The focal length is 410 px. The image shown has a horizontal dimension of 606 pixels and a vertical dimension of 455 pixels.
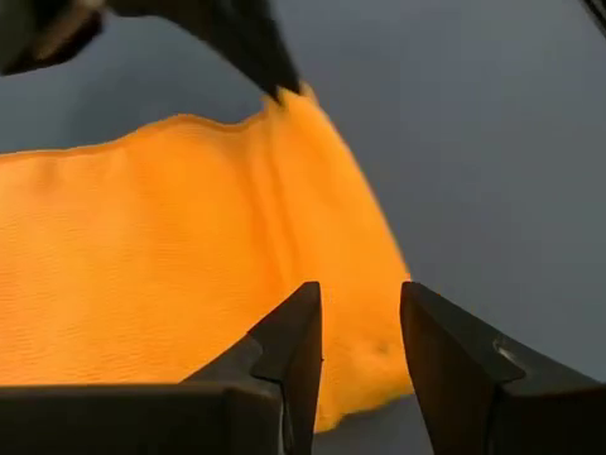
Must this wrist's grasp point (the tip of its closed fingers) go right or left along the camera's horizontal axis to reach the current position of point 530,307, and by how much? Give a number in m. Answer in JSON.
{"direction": "right", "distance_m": 0.091}

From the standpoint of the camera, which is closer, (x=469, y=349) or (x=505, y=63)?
(x=469, y=349)

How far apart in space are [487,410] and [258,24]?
0.529 ft

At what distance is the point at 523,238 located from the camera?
0.206 m

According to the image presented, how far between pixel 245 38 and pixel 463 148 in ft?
0.454

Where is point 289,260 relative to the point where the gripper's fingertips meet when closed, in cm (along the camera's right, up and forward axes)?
(-2.1, 0.6, 6.2)

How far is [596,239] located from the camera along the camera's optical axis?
0.208 m

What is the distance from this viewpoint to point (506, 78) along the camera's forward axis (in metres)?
0.268

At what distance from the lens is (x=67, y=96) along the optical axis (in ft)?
0.730

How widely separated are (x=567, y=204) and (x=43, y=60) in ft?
0.870

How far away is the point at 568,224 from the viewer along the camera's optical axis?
0.212 meters

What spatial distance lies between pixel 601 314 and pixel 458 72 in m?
0.171

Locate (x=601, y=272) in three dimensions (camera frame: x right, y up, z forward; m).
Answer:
(0.151, -0.023, 0.197)

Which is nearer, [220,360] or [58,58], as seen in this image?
[220,360]

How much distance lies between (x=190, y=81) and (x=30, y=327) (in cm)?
14.9

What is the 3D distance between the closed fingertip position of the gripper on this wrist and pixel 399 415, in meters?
0.073

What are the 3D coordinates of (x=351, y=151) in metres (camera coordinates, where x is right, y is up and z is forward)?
(0.027, 0.042, 0.224)

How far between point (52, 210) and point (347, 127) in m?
0.153

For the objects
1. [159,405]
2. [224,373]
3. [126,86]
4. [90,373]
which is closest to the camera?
[159,405]

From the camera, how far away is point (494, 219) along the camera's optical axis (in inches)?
8.30

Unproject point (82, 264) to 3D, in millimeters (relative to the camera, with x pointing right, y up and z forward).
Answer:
(-90, -15, 170)

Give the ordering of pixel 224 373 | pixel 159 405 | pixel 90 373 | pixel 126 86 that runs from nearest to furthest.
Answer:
pixel 159 405
pixel 224 373
pixel 90 373
pixel 126 86

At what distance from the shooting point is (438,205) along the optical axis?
0.697 ft

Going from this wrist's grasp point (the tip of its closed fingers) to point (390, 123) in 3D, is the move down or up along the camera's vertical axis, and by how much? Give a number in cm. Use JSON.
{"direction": "up", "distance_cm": 8.2}

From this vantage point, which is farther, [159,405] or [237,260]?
[237,260]

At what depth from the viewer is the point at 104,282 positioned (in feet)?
0.548

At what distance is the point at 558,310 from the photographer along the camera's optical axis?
0.604 feet
